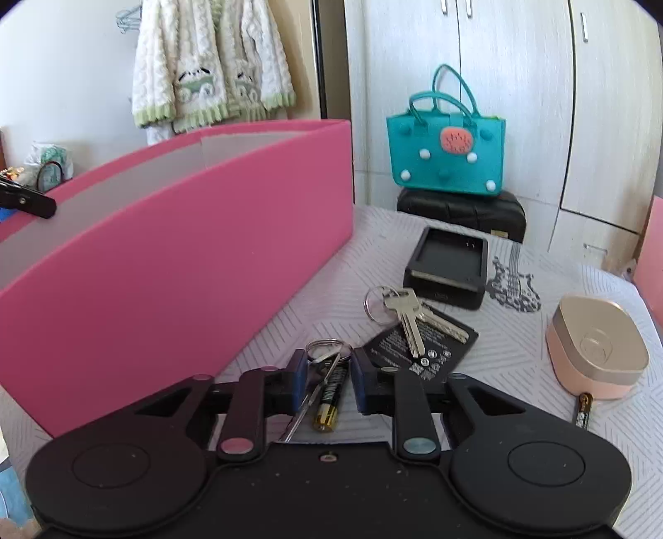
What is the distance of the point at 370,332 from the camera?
19.5 cm

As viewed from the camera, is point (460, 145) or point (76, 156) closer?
point (460, 145)

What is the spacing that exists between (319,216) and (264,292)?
2.96 inches

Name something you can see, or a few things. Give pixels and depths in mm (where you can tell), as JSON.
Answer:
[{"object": "flat black battery", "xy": [427, 340], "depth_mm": 177}, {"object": "metal key ring", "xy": [328, 348]}, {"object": "AA battery", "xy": [332, 394], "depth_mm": 150}, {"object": "black charger cradle", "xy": [450, 261], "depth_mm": 237}]

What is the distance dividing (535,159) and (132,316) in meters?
1.002

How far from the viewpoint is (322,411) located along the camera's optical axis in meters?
0.143

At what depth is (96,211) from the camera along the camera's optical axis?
0.776 ft

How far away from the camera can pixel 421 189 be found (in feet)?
2.556

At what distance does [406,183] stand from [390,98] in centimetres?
31.0

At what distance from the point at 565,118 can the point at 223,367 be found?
100.6 cm

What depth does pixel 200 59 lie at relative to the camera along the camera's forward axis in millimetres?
700

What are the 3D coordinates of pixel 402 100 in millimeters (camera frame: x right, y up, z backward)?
(230, 576, -807)

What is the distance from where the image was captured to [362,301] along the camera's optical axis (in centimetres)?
22.0

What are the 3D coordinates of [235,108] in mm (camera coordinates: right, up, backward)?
(-302, 588, -863)

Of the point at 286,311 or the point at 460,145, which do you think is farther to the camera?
the point at 460,145

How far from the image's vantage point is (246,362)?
18.0cm

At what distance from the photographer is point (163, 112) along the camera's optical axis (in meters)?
0.698

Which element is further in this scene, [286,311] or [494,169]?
[494,169]
